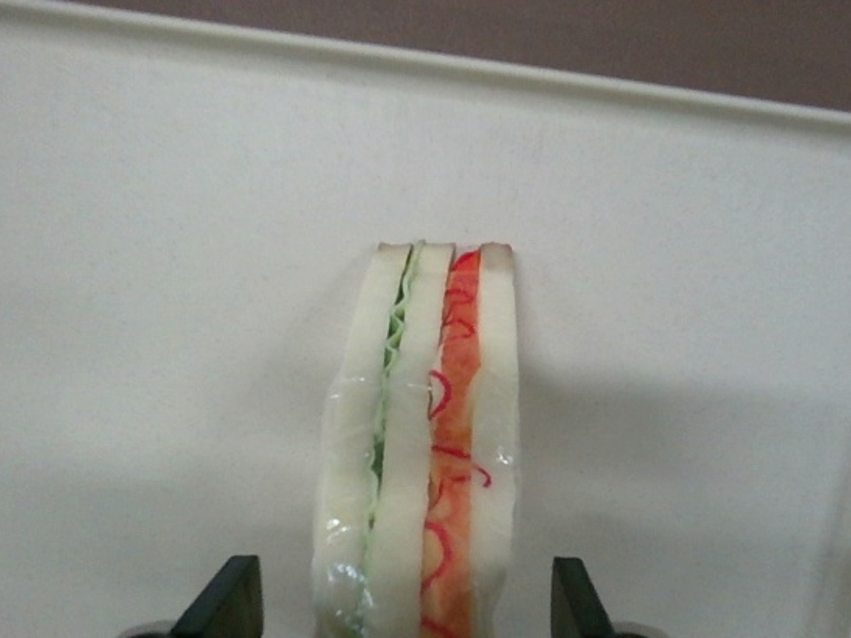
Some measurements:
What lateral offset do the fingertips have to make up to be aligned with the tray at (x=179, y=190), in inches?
3.2 left

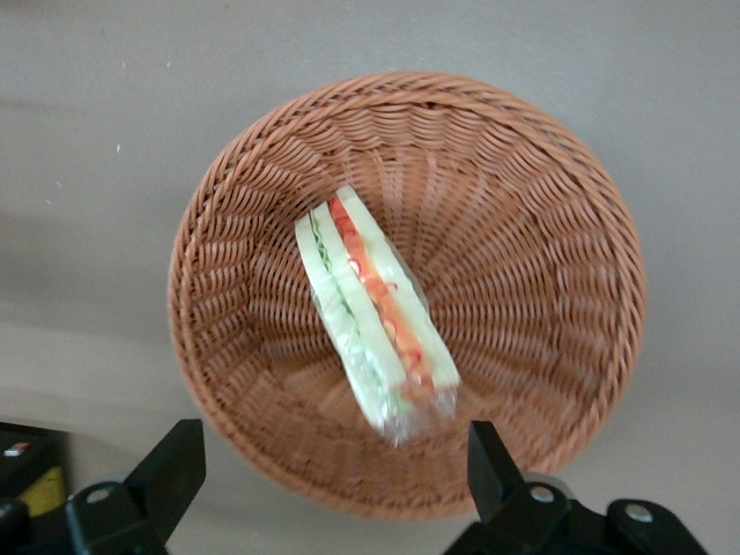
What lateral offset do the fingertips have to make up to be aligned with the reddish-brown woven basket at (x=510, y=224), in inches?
4.1 right

